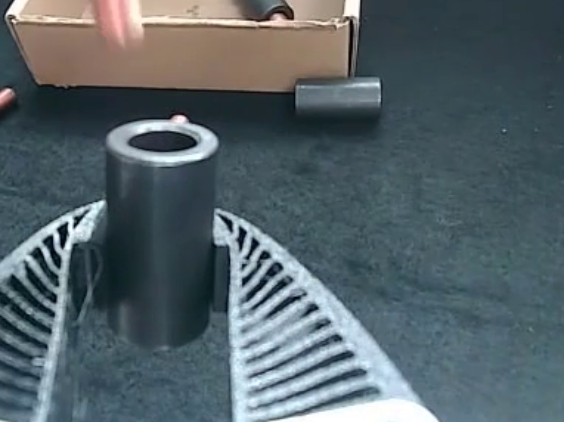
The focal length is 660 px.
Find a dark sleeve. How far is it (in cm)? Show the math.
Pixel: (163, 227)
Opposite edges: (159, 349), (162, 120)
Size in the image = √((162 - 159)² + (349 - 120)²) = 229 px
Physical size ≈ 4.3 cm
Depth = focal length × physical size / size in the image = 660 × 4.3 / 229 = 12.4 cm
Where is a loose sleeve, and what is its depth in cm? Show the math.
Pixel: (341, 96)
Opposite edges: (294, 98), (381, 98)
Size in the image = 381 - 294 = 87 px
Physical size ≈ 3.5 cm
Depth = focal length × physical size / size in the image = 660 × 3.5 / 87 = 26.6 cm
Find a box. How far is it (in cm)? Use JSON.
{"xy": [177, 55], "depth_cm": 29.0}
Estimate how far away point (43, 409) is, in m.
0.08
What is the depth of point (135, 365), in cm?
21.6
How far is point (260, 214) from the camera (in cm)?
25.2
